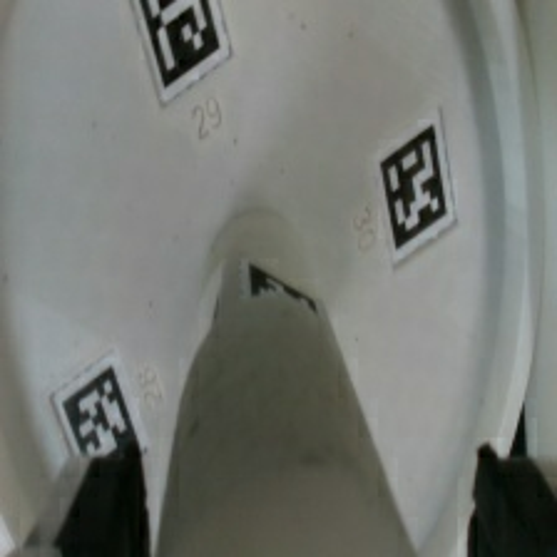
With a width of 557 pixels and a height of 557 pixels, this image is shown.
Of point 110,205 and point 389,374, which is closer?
point 110,205

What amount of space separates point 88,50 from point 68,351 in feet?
0.195

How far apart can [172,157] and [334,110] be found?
2.21 inches

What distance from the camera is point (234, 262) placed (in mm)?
116

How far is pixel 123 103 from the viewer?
129mm

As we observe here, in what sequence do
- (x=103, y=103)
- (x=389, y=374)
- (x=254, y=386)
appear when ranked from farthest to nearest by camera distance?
(x=389, y=374), (x=103, y=103), (x=254, y=386)

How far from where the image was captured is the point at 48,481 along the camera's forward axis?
0.147 m

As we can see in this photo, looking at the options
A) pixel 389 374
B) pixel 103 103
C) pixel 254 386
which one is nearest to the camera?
pixel 254 386

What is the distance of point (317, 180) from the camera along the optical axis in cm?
14.0

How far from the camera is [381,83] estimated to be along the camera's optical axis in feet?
0.446

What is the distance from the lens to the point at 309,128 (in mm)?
136

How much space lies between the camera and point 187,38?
0.128 metres

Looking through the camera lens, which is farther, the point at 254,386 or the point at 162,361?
the point at 162,361

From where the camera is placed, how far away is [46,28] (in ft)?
0.403

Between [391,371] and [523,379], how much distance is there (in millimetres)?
48

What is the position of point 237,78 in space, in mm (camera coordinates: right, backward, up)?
(-15, -131, 37)

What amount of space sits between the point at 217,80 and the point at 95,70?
0.039 metres

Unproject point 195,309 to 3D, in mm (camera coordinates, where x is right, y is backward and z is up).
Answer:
(-32, -143, -7)

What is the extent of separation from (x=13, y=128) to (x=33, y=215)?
0.054 feet

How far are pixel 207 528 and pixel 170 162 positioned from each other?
9.6 cm

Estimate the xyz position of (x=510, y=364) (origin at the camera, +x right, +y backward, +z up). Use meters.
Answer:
(0.086, -0.149, -0.019)

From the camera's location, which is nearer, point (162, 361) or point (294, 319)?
point (294, 319)

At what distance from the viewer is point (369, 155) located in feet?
0.459
